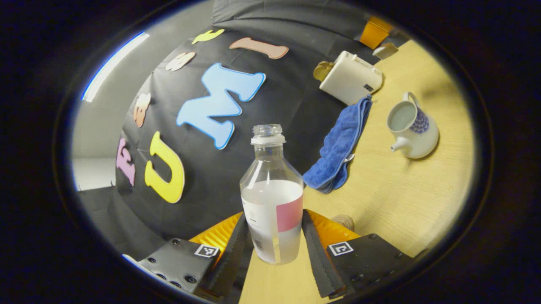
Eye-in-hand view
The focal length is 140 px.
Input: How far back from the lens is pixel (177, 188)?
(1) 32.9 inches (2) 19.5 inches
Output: 2
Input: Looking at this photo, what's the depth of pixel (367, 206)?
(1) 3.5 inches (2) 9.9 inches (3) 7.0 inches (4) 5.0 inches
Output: 3
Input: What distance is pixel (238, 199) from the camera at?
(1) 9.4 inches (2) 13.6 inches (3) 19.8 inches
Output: 3
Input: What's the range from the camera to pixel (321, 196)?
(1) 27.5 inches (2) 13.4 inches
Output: 2
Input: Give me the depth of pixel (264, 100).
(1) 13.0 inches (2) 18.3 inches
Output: 2
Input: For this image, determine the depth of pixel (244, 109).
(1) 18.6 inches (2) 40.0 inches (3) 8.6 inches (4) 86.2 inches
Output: 1
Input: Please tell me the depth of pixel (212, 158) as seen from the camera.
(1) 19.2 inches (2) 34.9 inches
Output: 1
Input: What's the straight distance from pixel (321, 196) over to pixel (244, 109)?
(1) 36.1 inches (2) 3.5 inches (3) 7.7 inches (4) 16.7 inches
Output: 4
